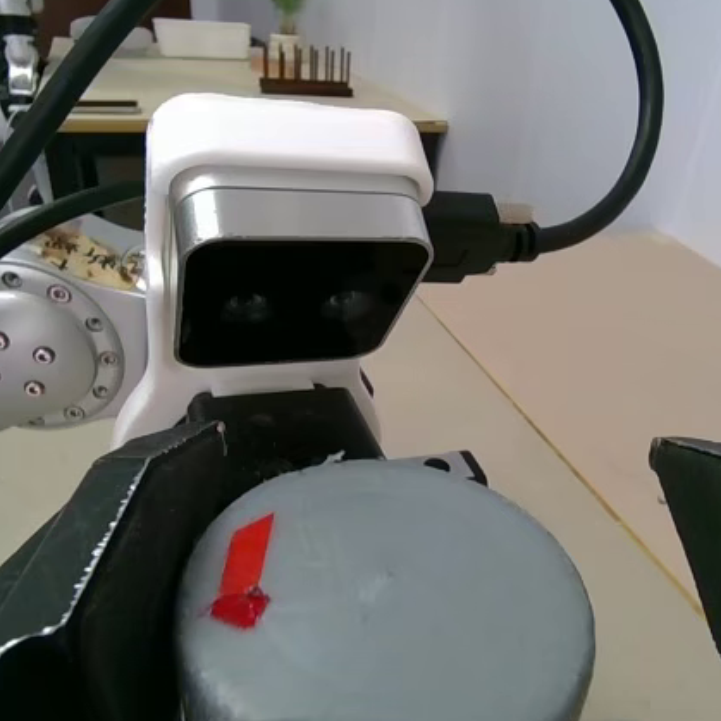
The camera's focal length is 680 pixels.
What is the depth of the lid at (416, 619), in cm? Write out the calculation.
True size ≈ 4.4 cm
Edge pixels: (183, 580), (591, 649)
Size in pixels = √((591 - 183)² + (649 - 580)²) = 414 px
Distance = focal length · true size / size in pixels = 680 · 4.4 / 414 = 7.2 cm
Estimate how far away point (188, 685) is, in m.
0.06
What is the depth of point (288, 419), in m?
0.14
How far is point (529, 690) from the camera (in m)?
0.07
